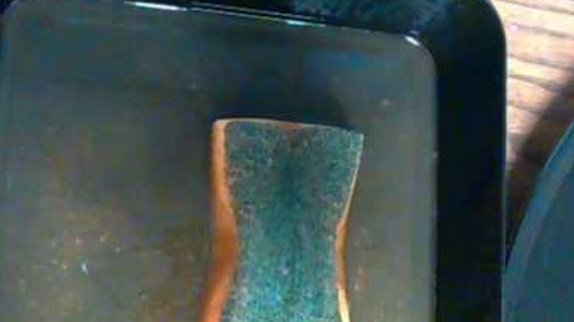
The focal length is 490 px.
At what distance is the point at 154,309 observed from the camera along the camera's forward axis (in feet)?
0.579

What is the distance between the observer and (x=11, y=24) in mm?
184

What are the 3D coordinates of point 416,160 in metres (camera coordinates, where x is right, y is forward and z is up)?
(0.054, 0.202, 0.000)

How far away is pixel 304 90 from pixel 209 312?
9.4 centimetres

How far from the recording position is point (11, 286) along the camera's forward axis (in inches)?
6.70

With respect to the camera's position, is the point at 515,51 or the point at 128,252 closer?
the point at 128,252

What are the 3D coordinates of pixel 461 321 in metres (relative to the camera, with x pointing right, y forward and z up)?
(0.066, 0.177, -0.061)

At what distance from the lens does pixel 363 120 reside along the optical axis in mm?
201

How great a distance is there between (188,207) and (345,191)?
6.1 cm

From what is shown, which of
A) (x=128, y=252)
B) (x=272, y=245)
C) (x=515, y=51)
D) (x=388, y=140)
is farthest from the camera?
(x=515, y=51)

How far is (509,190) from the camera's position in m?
0.210

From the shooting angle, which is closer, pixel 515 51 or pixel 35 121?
pixel 35 121

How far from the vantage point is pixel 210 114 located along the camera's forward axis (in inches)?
7.54

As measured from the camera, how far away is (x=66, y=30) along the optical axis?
188 millimetres

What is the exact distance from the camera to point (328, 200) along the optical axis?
0.533 feet

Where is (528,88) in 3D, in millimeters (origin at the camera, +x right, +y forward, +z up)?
(111, 220, 33)

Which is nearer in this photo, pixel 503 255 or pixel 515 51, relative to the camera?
pixel 503 255

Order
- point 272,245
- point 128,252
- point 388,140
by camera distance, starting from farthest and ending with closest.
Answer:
1. point 388,140
2. point 128,252
3. point 272,245

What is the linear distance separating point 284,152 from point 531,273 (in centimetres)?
12.3

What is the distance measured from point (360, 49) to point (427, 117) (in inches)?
1.57

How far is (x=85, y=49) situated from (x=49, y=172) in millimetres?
48

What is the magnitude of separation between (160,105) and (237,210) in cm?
5.8

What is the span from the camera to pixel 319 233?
16.0 cm
